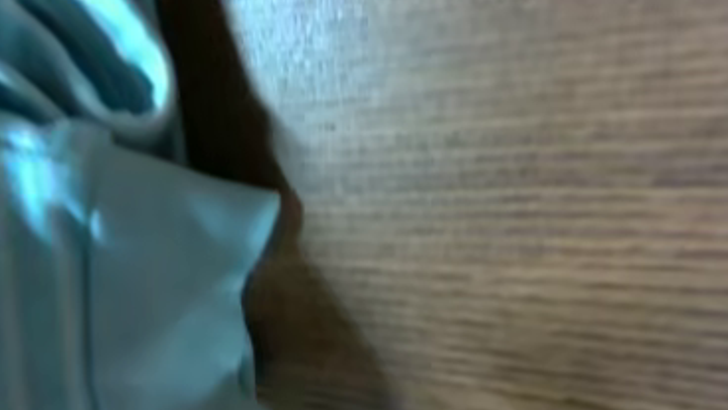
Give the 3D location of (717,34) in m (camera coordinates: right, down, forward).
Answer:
(0.045, -0.022, 0.089)

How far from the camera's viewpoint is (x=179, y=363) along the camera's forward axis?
0.112m

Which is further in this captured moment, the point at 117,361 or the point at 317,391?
the point at 317,391

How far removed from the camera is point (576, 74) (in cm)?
9.7

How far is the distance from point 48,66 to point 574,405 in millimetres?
110

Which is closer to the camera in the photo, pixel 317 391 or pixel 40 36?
pixel 40 36

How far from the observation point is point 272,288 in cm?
13.5

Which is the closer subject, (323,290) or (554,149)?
(554,149)

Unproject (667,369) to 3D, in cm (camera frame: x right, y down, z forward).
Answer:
(4.8, 2.6, 10.6)

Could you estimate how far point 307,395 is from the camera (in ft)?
0.461

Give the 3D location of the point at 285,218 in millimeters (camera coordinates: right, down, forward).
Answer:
(-16, 3, 127)

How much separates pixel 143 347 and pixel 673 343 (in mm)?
86

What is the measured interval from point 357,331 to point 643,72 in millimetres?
69

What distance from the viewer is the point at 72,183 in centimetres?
9.8

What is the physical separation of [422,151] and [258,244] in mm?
36

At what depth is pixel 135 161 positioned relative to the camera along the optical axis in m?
0.105

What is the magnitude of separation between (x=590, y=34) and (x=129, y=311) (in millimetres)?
84

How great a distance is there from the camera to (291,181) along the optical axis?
124 millimetres

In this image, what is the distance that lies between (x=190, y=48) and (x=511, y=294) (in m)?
0.075

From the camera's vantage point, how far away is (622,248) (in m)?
0.102

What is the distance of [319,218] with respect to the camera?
0.124m
